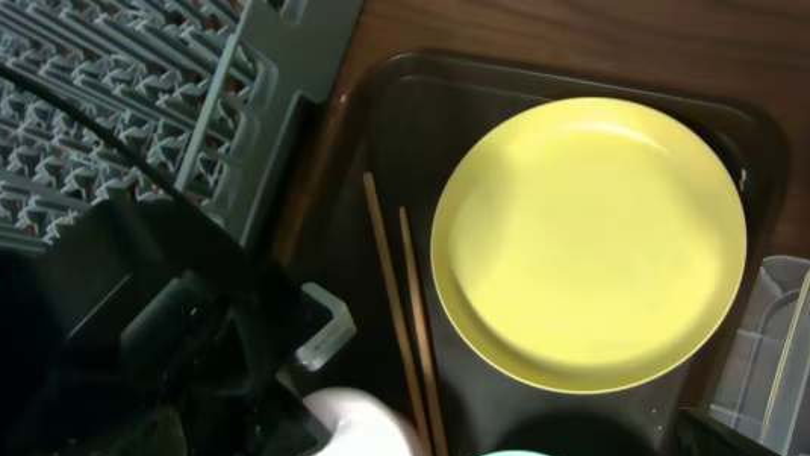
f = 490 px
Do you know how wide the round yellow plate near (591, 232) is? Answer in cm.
18.5 centimeters.

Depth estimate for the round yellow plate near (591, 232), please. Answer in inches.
12.5 inches.

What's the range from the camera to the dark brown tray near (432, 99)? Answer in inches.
14.9 inches.

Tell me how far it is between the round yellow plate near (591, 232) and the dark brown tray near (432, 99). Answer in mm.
159 millimeters.

